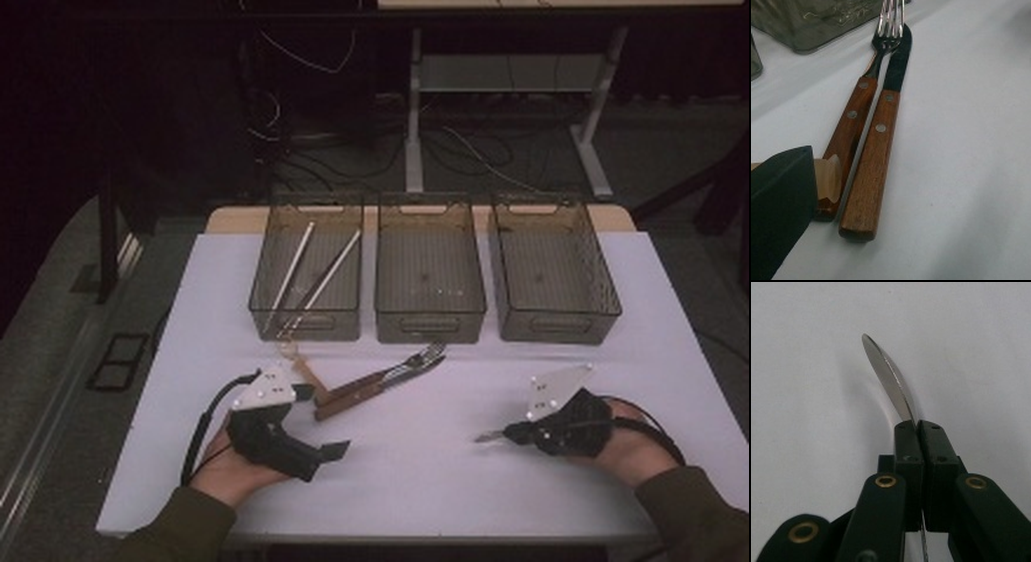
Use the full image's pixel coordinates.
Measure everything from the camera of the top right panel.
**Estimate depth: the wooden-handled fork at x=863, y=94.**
17.7 centimeters

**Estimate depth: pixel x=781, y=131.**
16.6 centimeters

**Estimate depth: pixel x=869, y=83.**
18.5 centimeters

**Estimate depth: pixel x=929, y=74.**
21.1 centimeters

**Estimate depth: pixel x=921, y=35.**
24.6 centimeters

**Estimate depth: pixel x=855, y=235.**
12.0 centimeters

